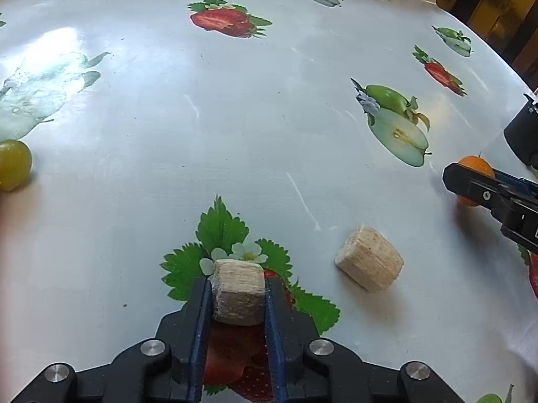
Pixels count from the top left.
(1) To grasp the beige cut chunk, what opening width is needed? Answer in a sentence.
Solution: The real-world width of the beige cut chunk is close to 1.9cm.
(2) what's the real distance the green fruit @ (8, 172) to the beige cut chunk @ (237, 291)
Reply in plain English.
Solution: Straight-line distance, the green fruit to the beige cut chunk: 12.2cm.
